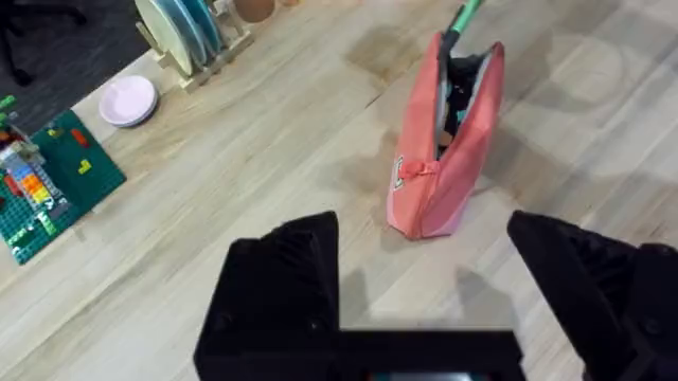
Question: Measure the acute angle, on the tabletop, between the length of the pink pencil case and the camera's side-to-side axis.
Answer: 71 deg.

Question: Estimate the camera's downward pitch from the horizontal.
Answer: 67 deg.

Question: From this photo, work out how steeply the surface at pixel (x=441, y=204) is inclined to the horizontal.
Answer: 70 deg.

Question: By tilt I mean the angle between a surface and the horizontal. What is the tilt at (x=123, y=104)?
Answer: 1 deg.

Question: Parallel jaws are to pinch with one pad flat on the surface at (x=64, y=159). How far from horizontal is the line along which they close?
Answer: 89 deg.

